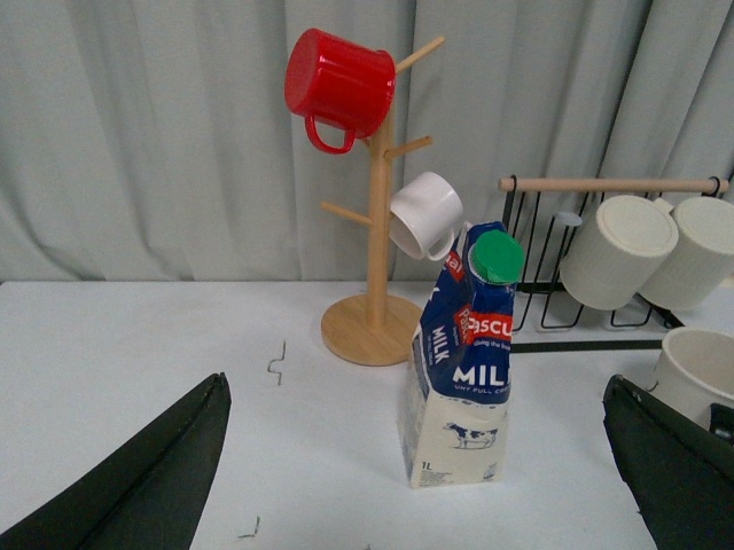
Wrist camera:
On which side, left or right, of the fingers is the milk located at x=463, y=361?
Right.
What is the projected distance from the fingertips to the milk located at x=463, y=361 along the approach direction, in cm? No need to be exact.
15 cm.
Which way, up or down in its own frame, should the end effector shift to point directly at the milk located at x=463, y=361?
Down.
